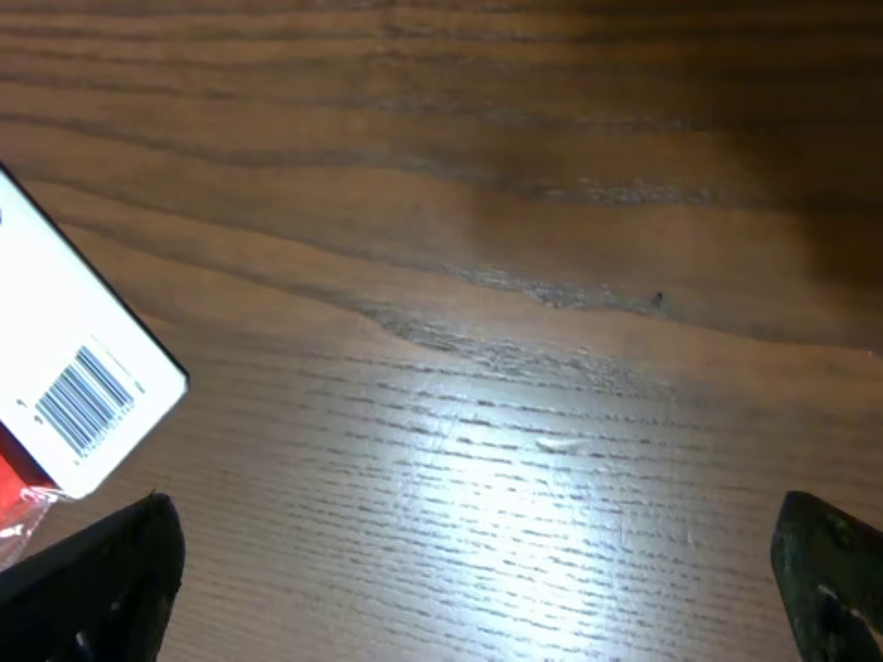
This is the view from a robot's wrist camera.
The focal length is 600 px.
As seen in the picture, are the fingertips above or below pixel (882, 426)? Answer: In the picture, the fingertips are below pixel (882, 426).
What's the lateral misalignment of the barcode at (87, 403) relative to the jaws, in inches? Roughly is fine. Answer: It's 5 in to the left.
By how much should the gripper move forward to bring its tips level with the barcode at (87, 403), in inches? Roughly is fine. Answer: Roughly 4 in.
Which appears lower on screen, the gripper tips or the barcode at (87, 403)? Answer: The gripper tips are lower in the picture.
